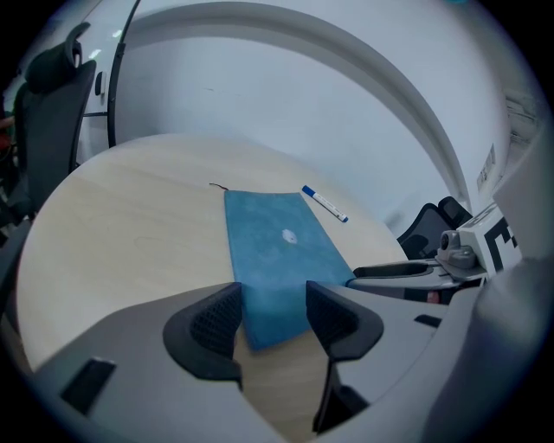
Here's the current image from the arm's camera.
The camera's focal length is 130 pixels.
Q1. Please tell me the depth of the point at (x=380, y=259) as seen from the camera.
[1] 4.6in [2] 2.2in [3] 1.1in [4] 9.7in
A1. 4

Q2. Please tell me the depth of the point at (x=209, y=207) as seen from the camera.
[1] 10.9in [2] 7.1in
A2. 2

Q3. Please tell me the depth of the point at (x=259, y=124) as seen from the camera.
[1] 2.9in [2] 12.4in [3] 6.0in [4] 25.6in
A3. 4

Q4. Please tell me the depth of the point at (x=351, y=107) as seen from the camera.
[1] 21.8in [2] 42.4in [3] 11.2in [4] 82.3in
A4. 1

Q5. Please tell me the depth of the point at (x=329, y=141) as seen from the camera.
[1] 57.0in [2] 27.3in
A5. 2

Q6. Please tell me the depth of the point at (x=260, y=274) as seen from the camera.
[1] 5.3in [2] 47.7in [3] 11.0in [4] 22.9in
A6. 1

